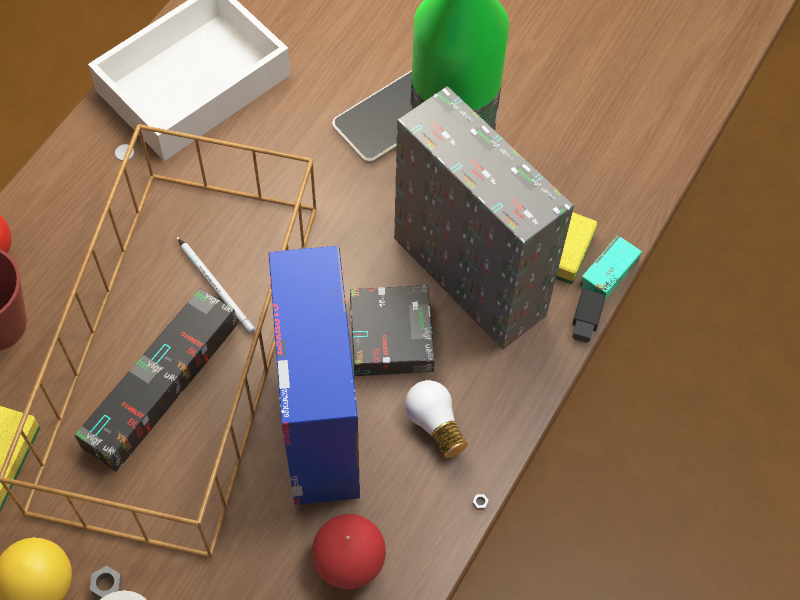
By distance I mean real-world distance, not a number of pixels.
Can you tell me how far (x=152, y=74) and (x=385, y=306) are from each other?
0.401m

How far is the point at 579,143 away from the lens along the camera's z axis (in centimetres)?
142.3

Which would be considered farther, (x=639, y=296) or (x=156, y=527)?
(x=639, y=296)

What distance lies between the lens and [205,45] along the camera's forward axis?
147.5cm

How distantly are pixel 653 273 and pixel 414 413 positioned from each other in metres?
1.222

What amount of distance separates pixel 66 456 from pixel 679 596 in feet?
3.870

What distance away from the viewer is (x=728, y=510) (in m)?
2.150

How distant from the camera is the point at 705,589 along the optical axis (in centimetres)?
208.7

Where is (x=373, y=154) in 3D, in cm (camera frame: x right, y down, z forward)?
(-2.8, -15.6, 140.2)

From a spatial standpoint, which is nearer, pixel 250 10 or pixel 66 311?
pixel 66 311

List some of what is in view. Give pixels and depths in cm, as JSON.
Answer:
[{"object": "tray", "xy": [190, 71], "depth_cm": 145.7}]

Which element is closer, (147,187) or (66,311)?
(66,311)

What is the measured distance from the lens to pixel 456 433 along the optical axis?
1.226 metres

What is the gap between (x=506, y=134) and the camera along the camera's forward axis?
142.7cm

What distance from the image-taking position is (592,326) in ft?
4.268

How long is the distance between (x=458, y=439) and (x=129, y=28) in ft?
5.424

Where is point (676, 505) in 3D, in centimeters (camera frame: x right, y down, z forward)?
(45.6, 33.9, 215.3)

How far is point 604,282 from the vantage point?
1.318 meters
